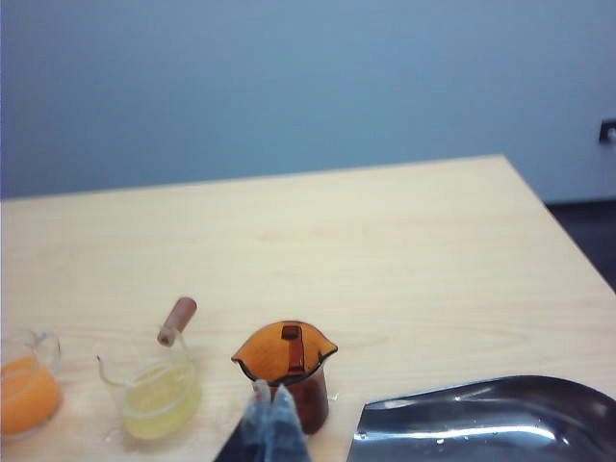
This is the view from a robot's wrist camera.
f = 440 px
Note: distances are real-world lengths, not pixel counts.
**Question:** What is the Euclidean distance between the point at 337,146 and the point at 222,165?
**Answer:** Approximately 0.481 m

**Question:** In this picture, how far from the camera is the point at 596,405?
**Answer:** Approximately 0.248 m

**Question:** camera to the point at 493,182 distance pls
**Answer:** Approximately 0.610 m

